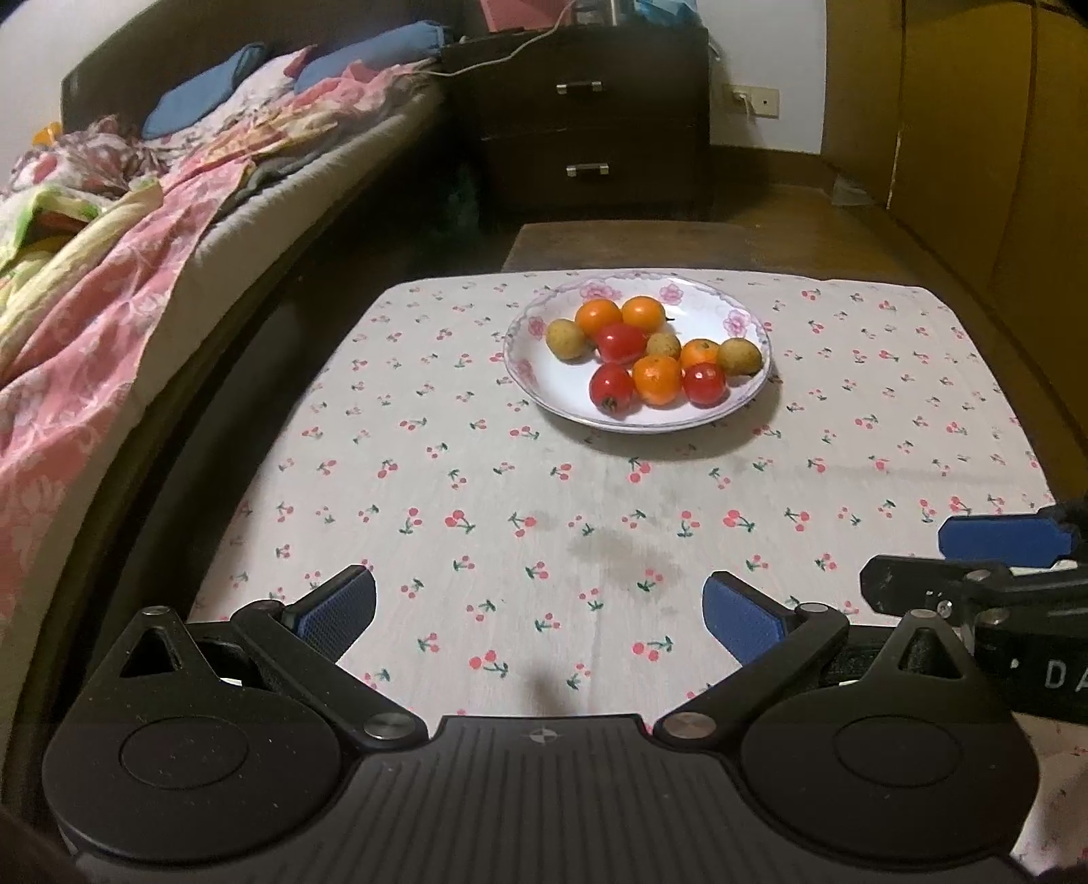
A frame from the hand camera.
Sliding the dark drawer chest over to the white flowered plate @ (700, 311) would move it in the image in this vertical direction: down.
the dark drawer chest is the destination; in depth from the camera, the white flowered plate @ (700, 311) goes farther
Compared with the red tomato @ (610, 385), the dark drawer chest is, in distance from the camera, farther.
